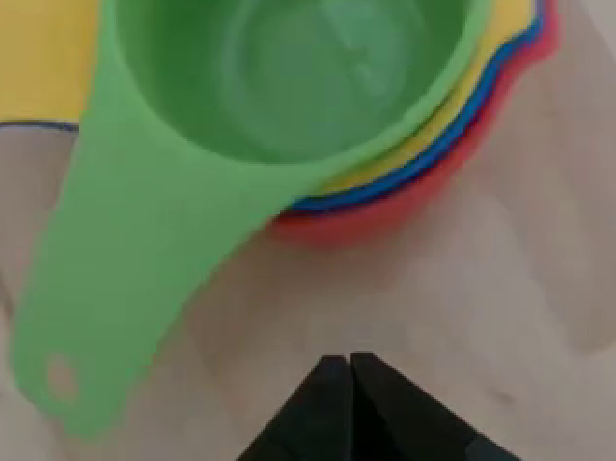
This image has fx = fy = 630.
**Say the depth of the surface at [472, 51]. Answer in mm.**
109

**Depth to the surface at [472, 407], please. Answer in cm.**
16.5

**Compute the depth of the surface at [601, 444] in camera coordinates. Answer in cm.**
15.9

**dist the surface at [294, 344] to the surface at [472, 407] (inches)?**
2.0

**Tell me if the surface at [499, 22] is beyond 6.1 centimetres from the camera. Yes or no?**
Yes

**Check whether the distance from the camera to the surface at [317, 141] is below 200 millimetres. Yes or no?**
Yes

